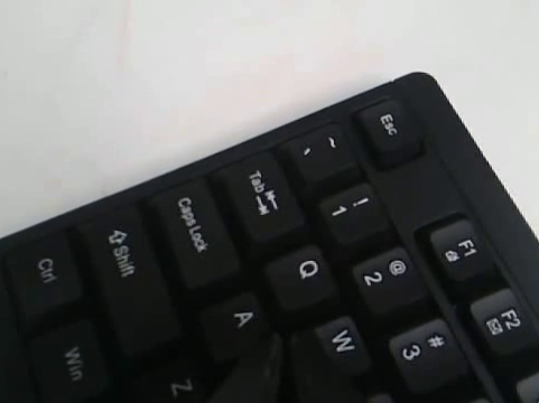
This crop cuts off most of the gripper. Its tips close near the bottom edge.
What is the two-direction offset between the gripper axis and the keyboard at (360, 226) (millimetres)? Slide 20 mm to the right and 30 mm up.
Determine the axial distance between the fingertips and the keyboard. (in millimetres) Close to 30 mm.
